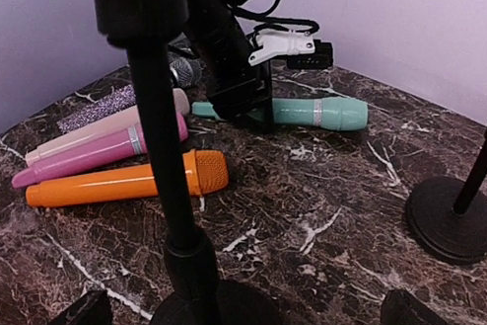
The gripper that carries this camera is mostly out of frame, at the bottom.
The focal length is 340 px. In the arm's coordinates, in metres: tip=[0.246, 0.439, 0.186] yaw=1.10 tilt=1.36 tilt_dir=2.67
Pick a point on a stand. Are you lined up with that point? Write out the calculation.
Stand: pixel (450, 217)
Where the gripper would land, going straight down: below the image
Gap right in the image ≈ 0.207 m
Gap up in the image ≈ 0.146 m
Image right, in the arm's axes = (cos(yaw), sin(yaw)) = (cos(1.10), sin(1.10)) = (0.454, 0.891)
Image up, in the arm's axes = (-sin(yaw), cos(yaw)) = (-0.891, 0.454)
Move = gap right × image right + gap up × image up = 0.207 × (0.454, 0.891) + 0.146 × (-0.891, 0.454) = (-0.036, 0.251) m
Goal = tip + move = (0.246, 0.439) + (-0.036, 0.251) = (0.210, 0.690) m
Length of the move = √((-0.036)² + 0.251²) = 0.254 m
Lined up (within 0.02 m)? 0.254 ≥ 0.02, so no
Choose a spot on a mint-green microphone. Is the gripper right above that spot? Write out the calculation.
Mint-green microphone: pixel (338, 114)
Where the gripper would land, going straight down: below the image
Gap right in the image ≈ 0.112 m
Gap up in the image ≈ 0.300 m
Image right, in the arm's axes = (cos(yaw), sin(yaw)) = (cos(1.10), sin(1.10)) = (0.454, 0.891)
Image up, in the arm's axes = (-sin(yaw), cos(yaw)) = (-0.891, 0.454)
Move = gap right × image right + gap up × image up = 0.112 × (0.454, 0.891) + 0.300 × (-0.891, 0.454) = (-0.216, 0.236) m
Goal = tip + move = (0.246, 0.439) + (-0.216, 0.236) = (0.030, 0.675) m
Length of the move = √((-0.216)² + 0.236²) = 0.320 m
Lined up (within 0.02 m)? 0.320 ≥ 0.02, so no
